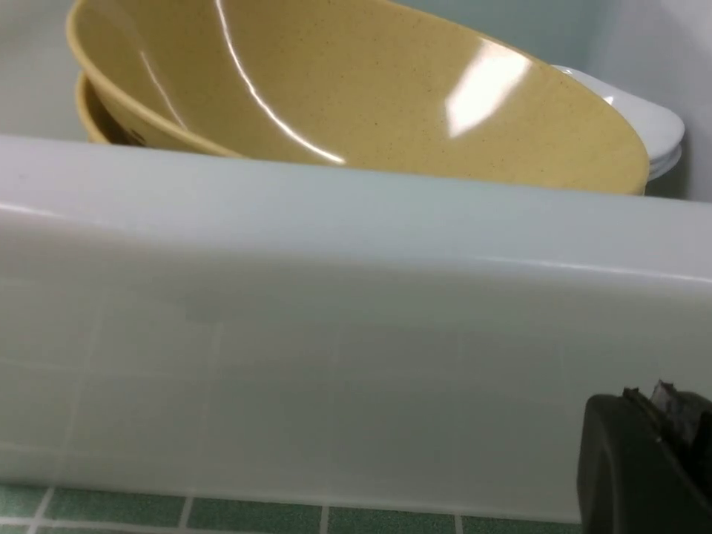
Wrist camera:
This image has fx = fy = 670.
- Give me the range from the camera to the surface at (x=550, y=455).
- 19.5 cm
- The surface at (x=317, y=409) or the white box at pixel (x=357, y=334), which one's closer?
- the white box at pixel (x=357, y=334)
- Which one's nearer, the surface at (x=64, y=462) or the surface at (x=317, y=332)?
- the surface at (x=317, y=332)
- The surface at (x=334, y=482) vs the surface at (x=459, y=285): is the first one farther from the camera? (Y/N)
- Y
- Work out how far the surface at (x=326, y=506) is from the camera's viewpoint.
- 23.5 cm
